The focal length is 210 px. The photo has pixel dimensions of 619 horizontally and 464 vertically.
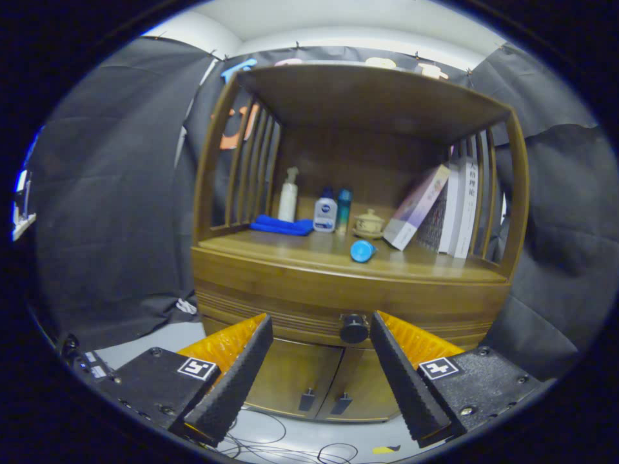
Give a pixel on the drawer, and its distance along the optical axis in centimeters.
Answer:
(350, 303), 26.0 centimeters

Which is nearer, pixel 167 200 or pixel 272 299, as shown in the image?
pixel 272 299

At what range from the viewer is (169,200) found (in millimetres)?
908

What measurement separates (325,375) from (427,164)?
0.69 m

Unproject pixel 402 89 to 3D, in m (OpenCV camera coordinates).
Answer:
(0.173, -0.325, 0.278)

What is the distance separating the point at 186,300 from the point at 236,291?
3.537ft

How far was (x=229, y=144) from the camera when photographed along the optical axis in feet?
2.90

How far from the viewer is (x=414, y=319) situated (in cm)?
24.7

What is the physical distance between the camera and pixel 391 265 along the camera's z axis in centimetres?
29.8

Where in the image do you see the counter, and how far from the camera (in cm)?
(292,248), 35.3 cm

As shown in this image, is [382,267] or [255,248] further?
[255,248]

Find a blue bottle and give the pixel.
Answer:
(362, 251)

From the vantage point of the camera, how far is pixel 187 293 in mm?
1030

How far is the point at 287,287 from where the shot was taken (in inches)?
10.70

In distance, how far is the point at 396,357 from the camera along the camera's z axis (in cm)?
8.0

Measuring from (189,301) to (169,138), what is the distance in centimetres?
108.2

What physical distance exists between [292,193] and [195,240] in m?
0.33

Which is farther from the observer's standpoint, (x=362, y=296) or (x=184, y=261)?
(x=184, y=261)

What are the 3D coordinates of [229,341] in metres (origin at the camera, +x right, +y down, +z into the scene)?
(-0.048, 0.073, 0.098)

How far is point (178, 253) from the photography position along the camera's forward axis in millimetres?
995
